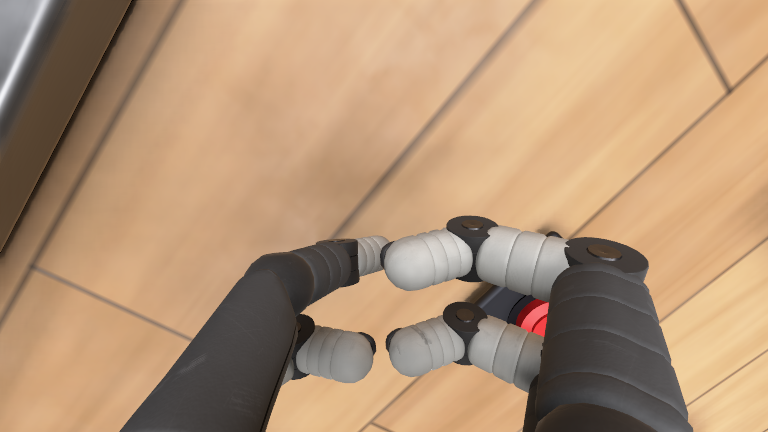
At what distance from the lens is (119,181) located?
0.163 meters

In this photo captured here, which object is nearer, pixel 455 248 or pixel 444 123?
pixel 455 248

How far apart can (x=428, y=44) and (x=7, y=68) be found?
17.4cm

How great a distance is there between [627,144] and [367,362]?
0.205 m

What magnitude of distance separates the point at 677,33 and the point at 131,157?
308mm

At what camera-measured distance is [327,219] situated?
0.185 metres

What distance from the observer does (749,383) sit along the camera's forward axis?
0.296m

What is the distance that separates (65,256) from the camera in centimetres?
17.6

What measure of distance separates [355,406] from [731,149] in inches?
12.96

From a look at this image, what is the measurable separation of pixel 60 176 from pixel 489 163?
240 mm

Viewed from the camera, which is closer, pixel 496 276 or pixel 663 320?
pixel 496 276

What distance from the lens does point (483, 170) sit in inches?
7.24

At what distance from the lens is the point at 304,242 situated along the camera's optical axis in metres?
0.189

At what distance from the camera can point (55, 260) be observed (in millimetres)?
176

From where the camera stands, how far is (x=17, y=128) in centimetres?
12.4

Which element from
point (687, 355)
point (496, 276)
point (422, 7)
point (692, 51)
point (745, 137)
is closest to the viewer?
point (496, 276)

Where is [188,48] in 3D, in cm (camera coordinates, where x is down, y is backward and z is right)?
(-8.2, -14.5, -9.5)

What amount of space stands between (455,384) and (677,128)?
0.795 feet

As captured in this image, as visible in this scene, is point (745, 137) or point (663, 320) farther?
point (663, 320)

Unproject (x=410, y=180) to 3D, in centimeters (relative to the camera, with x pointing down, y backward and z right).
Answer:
(-2.2, -18.1, 1.6)

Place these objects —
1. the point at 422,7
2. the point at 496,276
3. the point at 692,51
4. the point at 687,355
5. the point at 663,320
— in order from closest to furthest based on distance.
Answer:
the point at 496,276 < the point at 422,7 < the point at 692,51 < the point at 663,320 < the point at 687,355

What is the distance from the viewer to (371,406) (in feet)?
0.820

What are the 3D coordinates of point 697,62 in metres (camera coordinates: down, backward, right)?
(-0.090, -0.174, 0.183)
